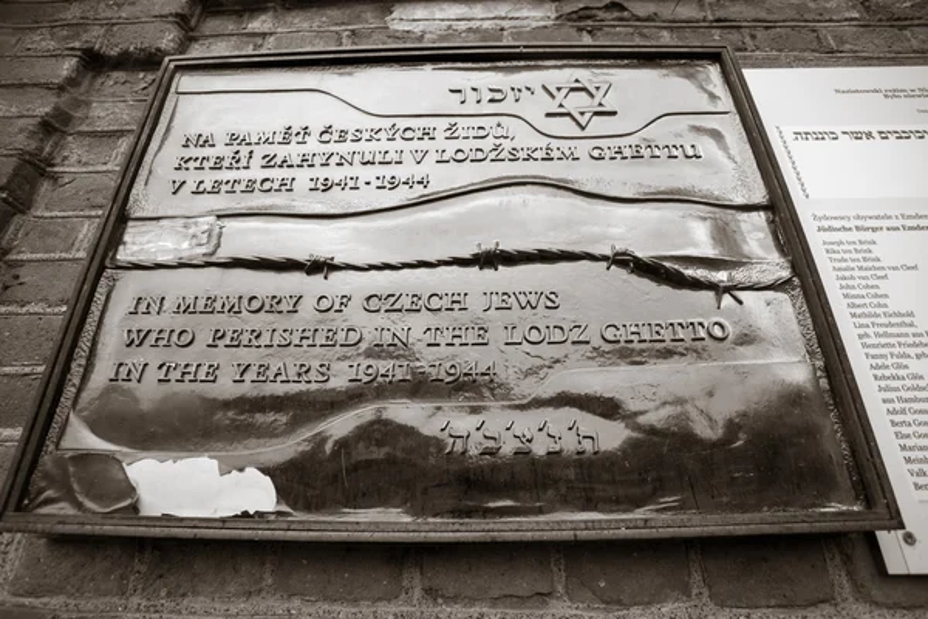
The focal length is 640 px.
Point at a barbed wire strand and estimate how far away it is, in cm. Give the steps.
Position in the image: (470, 260)
Opposite edges: (113, 260), (786, 279)
Span in the image = √((786 - 113)² + (279 - 260)²) = 673 px
Actual span ≈ 69.7 cm
Distance = focal length · actual span / span in the image = 640 · 69.7 / 673 = 66.3 cm
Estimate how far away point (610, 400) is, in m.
0.590
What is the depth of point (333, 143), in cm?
75.7
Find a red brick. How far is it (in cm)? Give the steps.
Position in the image: (337, 571)
Opposite edges: (272, 570), (401, 574)
Span in the image = √((401 - 272)² + (574 - 570)²) = 129 px
Actual span ≈ 11.5 cm
Distance = focal length · actual span / span in the image = 640 · 11.5 / 129 = 57.1 cm
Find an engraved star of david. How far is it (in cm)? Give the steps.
Position in the image: (579, 110)
Opposite edges: (542, 87), (616, 112)
Span in the image = √((616 - 542)² + (112 - 87)²) = 78 px
Actual span ≈ 9.6 cm
Distance = focal length · actual span / span in the image = 640 · 9.6 / 78 = 78.8 cm
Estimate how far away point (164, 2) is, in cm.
95.6
